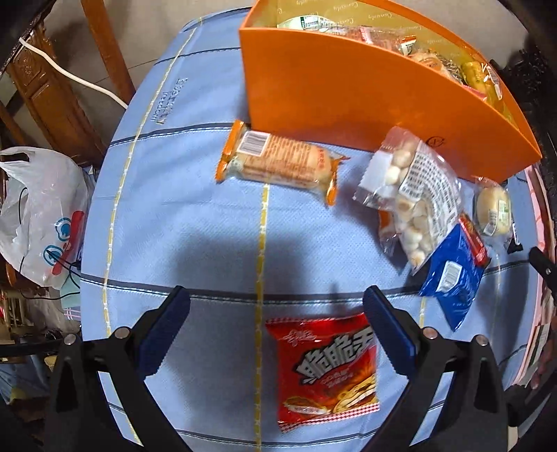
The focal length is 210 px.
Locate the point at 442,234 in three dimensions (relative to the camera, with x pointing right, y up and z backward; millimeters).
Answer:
(112, -3, -111)

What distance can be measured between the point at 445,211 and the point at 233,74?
26.8 centimetres

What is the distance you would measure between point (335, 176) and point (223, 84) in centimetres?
17.9

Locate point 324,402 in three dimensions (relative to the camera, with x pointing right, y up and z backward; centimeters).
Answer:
(3.8, -13.3, -12.1)

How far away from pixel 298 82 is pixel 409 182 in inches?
3.87

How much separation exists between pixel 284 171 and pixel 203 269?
0.103 m

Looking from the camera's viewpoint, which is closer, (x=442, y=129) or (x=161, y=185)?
(x=442, y=129)

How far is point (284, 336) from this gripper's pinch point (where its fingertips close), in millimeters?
40

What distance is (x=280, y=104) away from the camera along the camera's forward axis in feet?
0.476

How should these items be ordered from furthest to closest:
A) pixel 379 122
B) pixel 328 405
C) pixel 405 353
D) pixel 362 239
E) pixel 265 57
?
pixel 362 239
pixel 379 122
pixel 328 405
pixel 265 57
pixel 405 353

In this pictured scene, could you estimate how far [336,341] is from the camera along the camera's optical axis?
130 millimetres

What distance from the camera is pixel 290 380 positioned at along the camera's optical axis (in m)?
0.128

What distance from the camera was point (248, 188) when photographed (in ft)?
0.597

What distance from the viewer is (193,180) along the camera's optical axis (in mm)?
184

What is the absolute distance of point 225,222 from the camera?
0.176 metres

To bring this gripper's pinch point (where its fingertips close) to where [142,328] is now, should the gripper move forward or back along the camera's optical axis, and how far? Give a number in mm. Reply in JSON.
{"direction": "back", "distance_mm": 65}

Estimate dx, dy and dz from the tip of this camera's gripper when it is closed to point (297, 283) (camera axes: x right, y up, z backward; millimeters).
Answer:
(17, -8, -36)

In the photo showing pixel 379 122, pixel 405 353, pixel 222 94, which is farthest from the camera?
pixel 222 94

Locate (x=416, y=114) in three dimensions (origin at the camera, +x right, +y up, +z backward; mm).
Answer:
(109, 89, -122)

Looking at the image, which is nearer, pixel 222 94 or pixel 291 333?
pixel 291 333

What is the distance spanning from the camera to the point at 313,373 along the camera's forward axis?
0.126 metres

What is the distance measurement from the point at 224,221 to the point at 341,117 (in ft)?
0.426

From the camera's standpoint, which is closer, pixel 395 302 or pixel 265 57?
pixel 265 57

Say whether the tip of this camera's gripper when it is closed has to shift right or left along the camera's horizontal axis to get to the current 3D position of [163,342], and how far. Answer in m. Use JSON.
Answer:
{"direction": "left", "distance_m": 0.047}

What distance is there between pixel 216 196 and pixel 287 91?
105mm

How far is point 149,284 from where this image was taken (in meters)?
0.164

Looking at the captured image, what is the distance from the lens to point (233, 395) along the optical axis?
0.474ft
